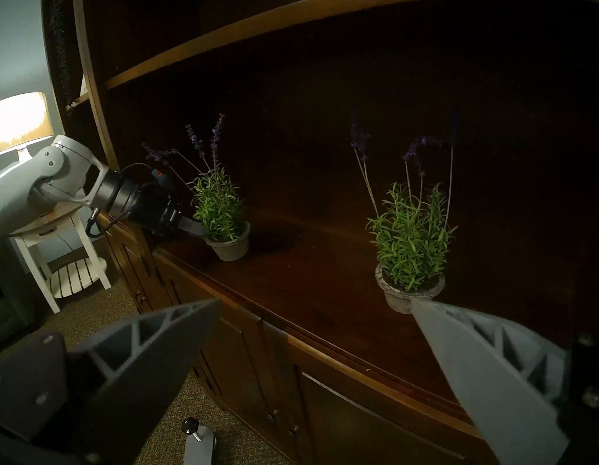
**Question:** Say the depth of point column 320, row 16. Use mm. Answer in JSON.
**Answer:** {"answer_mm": 204}

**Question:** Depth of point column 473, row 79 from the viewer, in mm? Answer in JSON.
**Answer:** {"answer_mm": 367}

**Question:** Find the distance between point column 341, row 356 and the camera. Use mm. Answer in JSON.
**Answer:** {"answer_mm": 382}

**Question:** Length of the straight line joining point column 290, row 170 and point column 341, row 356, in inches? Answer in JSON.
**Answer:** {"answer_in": 17.9}

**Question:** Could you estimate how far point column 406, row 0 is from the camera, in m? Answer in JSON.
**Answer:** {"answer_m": 0.162}

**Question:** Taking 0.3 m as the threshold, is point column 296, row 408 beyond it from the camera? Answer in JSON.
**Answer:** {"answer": true}

